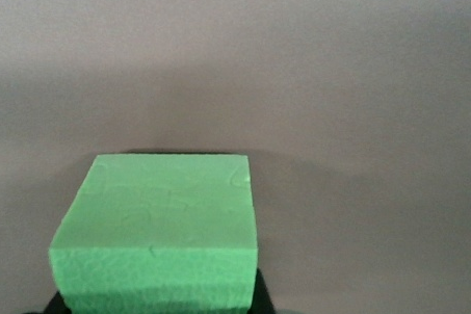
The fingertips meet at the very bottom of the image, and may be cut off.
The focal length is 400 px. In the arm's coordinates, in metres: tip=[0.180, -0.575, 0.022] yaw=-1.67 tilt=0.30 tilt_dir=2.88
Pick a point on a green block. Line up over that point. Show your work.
Green block: at (153, 246)
Where the gripper would land: (167, 299)
Offset right in the picture ≈ 0.002 m
Offset up in the picture ≈ 0.051 m
Picture right, in the arm's axes = (cos(yaw), sin(yaw)) = (cos(-1.67), sin(-1.67)) = (-0.099, -0.995)
Picture up, in the arm's axes = (-sin(yaw), cos(yaw)) = (0.995, -0.099)
Move = offset right * picture right + offset up * picture up = 0.002 * (-0.099, -0.995) + 0.051 * (0.995, -0.099) = (0.051, -0.007) m
New position = tip + move = (0.180, -0.575) + (0.051, -0.007) = (0.231, -0.582) m
Length of the move = sqrt(0.051^2 + (-0.007)^2) = 0.051 m
Already lined up (within 0.02 m)? 0.051 >= 0.02, so no
